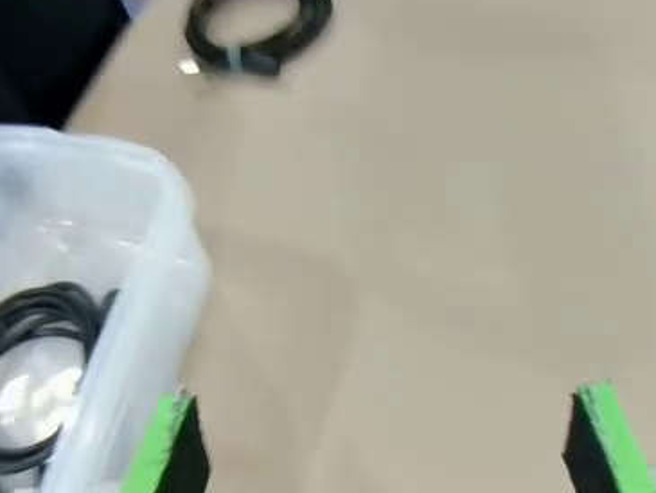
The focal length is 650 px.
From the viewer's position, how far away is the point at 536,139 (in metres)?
0.473

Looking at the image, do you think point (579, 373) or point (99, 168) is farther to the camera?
point (99, 168)

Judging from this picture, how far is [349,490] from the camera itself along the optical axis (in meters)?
0.385

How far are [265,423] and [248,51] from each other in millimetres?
316

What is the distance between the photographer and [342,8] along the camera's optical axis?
576mm

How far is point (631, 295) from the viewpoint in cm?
40.3

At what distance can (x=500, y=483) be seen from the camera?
0.368 metres

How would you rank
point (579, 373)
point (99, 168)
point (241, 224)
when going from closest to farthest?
point (579, 373) → point (99, 168) → point (241, 224)

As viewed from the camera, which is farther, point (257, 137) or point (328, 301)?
point (257, 137)

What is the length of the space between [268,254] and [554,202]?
8.25 inches

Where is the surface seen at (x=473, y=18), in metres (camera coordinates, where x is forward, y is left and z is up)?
(0.540, -0.124, 0.201)

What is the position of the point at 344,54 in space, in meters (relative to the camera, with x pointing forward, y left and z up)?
(0.548, -0.012, 0.166)

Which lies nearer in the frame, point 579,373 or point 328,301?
point 579,373

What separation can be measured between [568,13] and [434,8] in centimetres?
12.0

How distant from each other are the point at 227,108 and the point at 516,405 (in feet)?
1.108

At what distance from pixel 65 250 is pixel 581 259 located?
1.287ft

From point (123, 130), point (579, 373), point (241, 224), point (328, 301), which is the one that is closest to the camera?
point (579, 373)

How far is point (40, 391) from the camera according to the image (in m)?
0.443

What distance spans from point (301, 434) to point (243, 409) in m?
0.044

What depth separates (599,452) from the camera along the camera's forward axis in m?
0.112

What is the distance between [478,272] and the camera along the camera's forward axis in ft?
1.423

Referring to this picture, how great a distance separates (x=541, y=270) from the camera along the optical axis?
425mm

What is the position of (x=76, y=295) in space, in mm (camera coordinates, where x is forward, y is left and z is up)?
(448, 182, -34)
